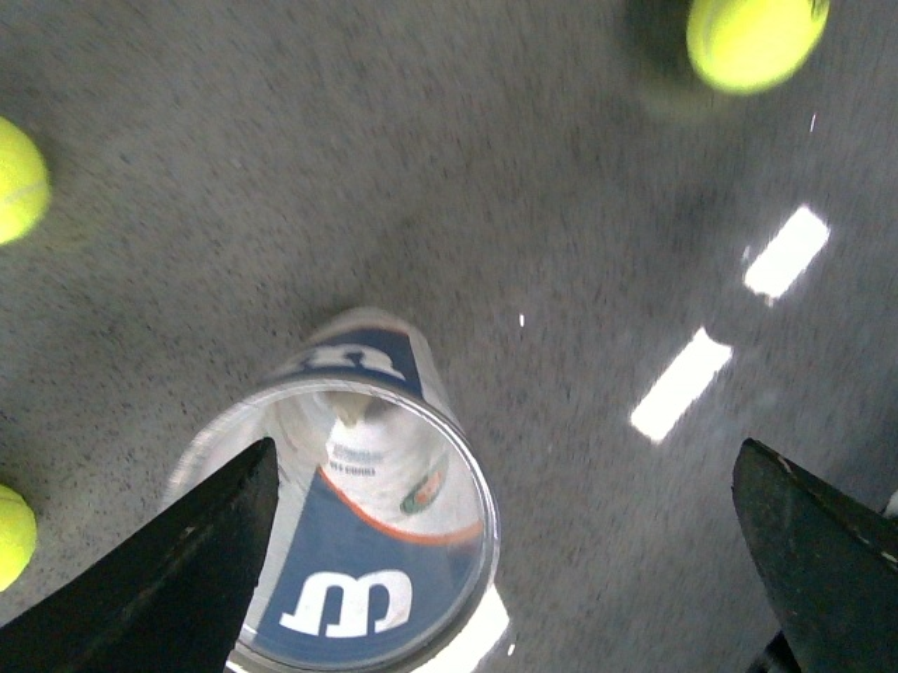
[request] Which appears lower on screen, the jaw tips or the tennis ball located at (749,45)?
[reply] the jaw tips
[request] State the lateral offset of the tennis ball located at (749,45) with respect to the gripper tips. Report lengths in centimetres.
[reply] 14.2 centimetres right
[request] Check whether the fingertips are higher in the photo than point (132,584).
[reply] yes
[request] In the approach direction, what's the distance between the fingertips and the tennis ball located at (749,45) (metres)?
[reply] 0.237 metres
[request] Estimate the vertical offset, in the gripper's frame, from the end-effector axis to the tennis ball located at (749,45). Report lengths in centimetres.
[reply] 6.0 centimetres up
